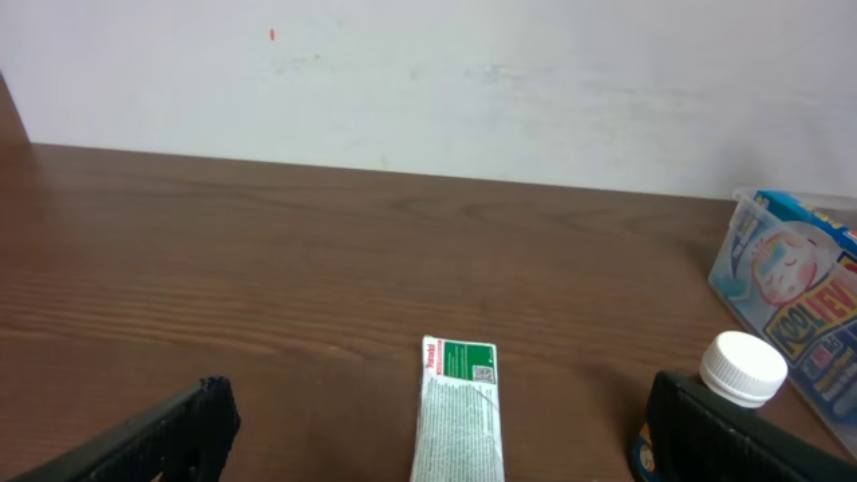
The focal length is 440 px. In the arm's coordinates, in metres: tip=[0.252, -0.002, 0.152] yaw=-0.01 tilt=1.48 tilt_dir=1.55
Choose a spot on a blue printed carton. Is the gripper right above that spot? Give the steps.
Blue printed carton: at (784, 272)
Spot straight below the gripper: below the image
Offset right in the image ~ 0.295 m
Offset up in the image ~ 0.222 m
Image right, in the arm's axes = (cos(yaw), sin(yaw)) = (cos(-0.01), sin(-0.01)) = (1.000, -0.010)
Image up, in the arm's axes = (-sin(yaw), cos(yaw)) = (0.010, 1.000)
Move = offset right * image right + offset up * image up = 0.295 * (1.000, -0.010) + 0.222 * (0.010, 1.000) = (0.297, 0.219) m
Goal = tip + move = (0.252, -0.002) + (0.297, 0.219) = (0.549, 0.217) m
Length of the move = sqrt(0.297**2 + 0.219**2) = 0.369 m
Lined up (within 0.02 m)? 0.369 >= 0.02, so no
